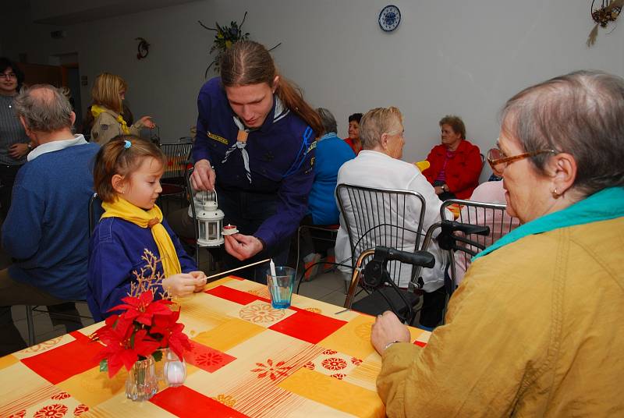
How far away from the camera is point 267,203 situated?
214 cm

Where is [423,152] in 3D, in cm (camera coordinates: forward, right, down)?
(542, 136, -69)

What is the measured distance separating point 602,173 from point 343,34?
5439 mm

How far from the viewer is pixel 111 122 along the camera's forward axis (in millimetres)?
4008

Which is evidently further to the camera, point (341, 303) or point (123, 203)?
point (341, 303)

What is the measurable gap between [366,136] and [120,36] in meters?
7.76

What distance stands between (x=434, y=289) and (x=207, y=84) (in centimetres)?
173

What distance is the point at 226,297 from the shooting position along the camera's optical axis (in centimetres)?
147

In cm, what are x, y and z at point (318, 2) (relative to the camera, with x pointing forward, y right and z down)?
(596, 9, -278)

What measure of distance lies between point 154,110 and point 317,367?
27.2 ft

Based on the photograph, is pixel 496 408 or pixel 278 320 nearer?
pixel 496 408

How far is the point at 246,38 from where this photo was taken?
6832 millimetres

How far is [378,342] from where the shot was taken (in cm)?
113

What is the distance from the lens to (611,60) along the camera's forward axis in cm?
416

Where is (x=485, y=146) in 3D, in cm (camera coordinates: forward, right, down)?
(493, 193, -70)

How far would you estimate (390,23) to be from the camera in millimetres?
5379

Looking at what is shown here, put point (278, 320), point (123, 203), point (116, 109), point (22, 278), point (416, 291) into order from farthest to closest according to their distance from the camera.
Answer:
point (116, 109), point (416, 291), point (22, 278), point (123, 203), point (278, 320)

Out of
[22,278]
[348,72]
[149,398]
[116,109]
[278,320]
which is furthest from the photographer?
[348,72]

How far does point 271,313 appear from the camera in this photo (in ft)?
4.43

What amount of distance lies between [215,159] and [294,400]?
4.79 feet

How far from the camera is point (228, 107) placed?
205cm

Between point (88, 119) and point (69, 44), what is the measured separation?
583cm

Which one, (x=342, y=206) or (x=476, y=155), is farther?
(x=476, y=155)
